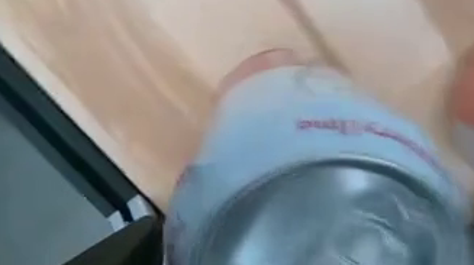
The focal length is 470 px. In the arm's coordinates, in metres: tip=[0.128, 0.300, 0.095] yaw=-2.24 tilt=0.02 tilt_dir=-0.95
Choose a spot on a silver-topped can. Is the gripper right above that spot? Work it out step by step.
Silver-topped can: at (322, 257)
Spot straight below the gripper: (320, 237)
Error right in the image ≈ -0.001 m
Error up in the image ≈ 0.007 m (measured in the arm's xy plane; from this camera angle, the point appears below the landing spot)
Image right, in the arm's axes = (cos(yaw), sin(yaw)) = (cos(-2.24), sin(-2.24)) = (-0.620, -0.784)
Image up, in the arm's axes = (-sin(yaw), cos(yaw)) = (0.784, -0.620)
Move = error right × image right + error up × image up = -0.001 × (-0.620, -0.784) + 0.007 × (0.784, -0.620) = (0.006, -0.004) m
Target = tip + move = (0.128, 0.300) + (0.006, -0.004) = (0.134, 0.296) m
Length of the move = √(0.006² + (-0.004)²) = 0.007 m
Lined up (within 0.02 m)? 0.007 < 0.02, so yes
